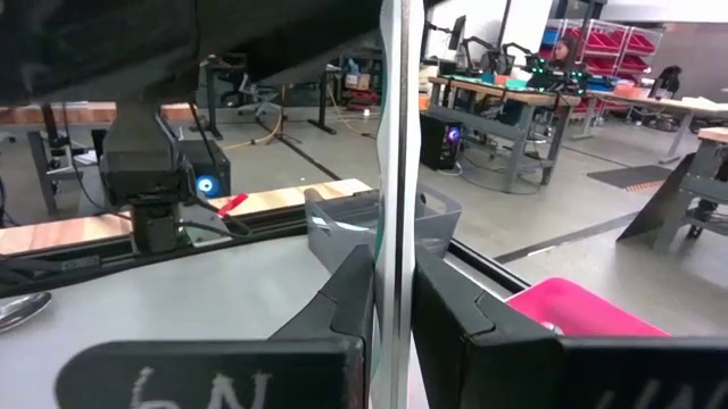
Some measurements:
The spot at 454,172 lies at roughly three hundred sixty-four centimetres from the camera.
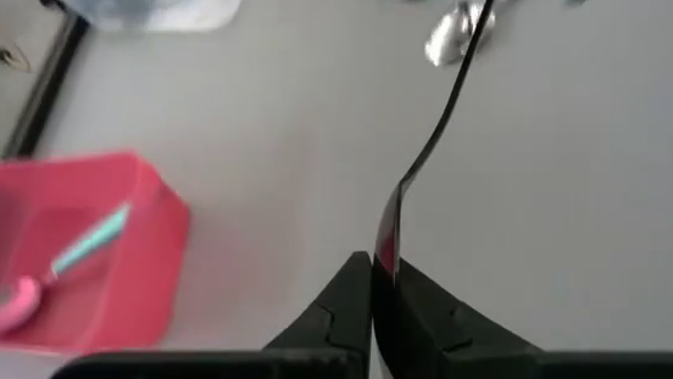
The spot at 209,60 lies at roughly thirty-seven centimetres from the camera.
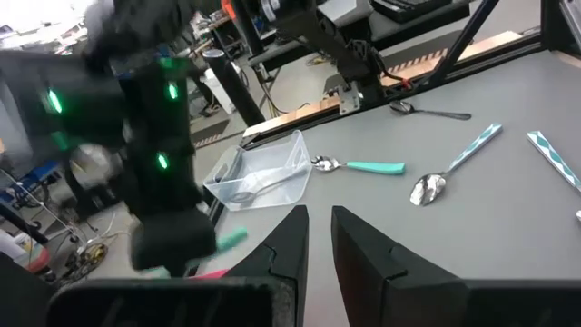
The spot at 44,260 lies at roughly two hundred sixty-five centimetres from the camera.
